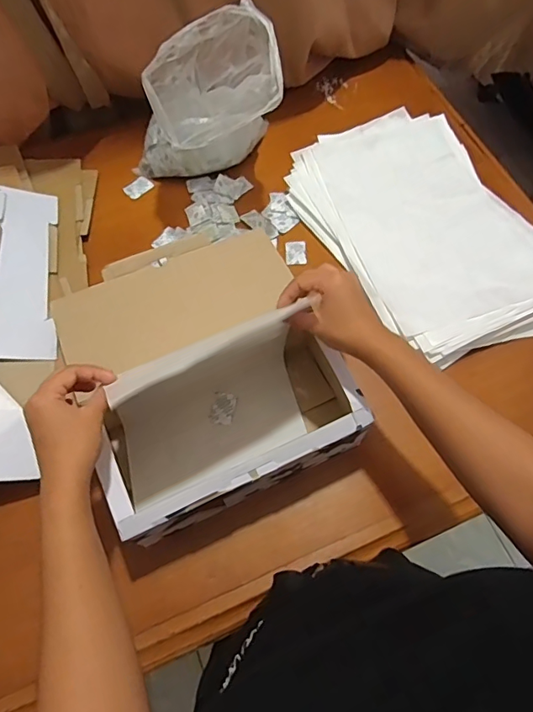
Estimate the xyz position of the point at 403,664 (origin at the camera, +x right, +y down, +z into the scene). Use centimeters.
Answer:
(11.8, 26.6, 42.4)

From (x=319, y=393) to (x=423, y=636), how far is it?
28.4cm

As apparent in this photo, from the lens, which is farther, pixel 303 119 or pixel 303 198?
pixel 303 119

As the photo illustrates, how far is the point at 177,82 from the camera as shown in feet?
2.278

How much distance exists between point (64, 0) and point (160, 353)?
0.458 metres

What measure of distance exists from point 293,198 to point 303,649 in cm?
58.5

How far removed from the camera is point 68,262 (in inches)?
26.95

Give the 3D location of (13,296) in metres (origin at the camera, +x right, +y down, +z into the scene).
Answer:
(-0.323, -0.076, 0.625)

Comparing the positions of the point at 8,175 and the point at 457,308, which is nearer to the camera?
the point at 457,308

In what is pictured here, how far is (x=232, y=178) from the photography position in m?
0.785

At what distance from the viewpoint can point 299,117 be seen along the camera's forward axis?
0.841m

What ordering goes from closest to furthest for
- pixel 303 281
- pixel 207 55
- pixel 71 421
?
pixel 71 421 < pixel 303 281 < pixel 207 55

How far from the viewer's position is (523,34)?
2.959ft

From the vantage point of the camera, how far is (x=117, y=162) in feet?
2.636

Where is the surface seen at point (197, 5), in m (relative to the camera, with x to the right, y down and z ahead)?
(-0.095, -0.479, 0.670)

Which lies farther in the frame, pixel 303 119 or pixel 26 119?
pixel 303 119

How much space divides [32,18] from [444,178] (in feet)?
1.948

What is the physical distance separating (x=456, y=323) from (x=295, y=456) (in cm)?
29.4

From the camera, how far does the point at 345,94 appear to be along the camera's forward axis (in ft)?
2.845

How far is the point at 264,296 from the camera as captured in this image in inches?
23.99

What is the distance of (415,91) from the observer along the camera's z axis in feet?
2.777

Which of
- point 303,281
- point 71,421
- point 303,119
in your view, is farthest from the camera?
point 303,119

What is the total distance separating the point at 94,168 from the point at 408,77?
563mm
